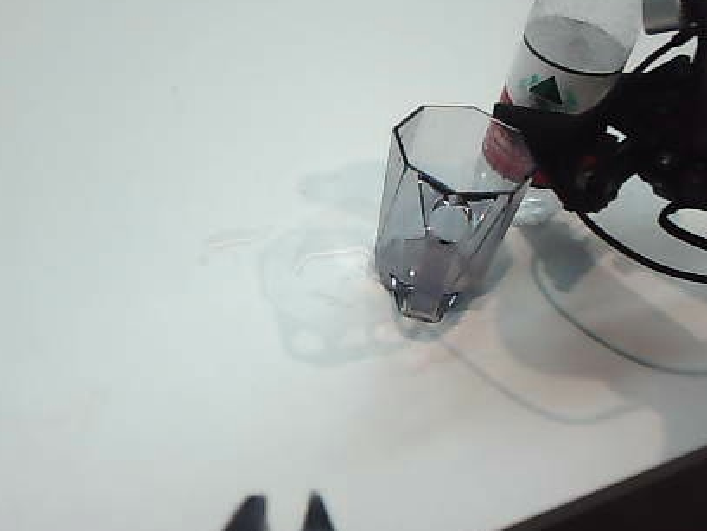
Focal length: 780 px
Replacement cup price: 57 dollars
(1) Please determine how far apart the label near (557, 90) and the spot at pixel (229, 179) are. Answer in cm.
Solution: 22.4
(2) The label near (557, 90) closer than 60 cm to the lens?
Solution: Yes
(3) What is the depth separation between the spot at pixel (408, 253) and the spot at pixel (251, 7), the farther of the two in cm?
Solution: 24.1
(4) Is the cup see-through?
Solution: Yes, the cup is see-through.
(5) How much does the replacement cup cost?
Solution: The replacement cup costs 57 dollars.
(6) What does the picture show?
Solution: A clear, angular cup stands on a white surface beside a bottle and some black robotic equipment, with two dark gripper tips at the bottom edge.
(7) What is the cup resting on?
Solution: A white table
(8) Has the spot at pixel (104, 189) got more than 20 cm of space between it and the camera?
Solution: Yes
